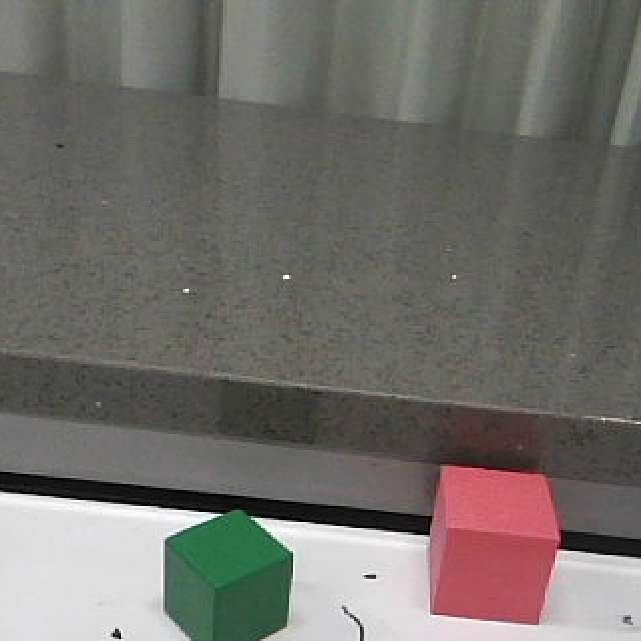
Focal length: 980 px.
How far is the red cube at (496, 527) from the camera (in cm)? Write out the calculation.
True span ≈ 8.1 cm
Edges: (487, 617), (502, 471)
Span in the image = √((502 - 487)² + (617 - 471)²) = 147 px
Distance = focal length · true span / span in the image = 980 · 8.1 / 147 = 54.0 cm
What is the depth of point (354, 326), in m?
0.619
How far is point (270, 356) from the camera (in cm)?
57.4
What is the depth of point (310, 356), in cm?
57.9
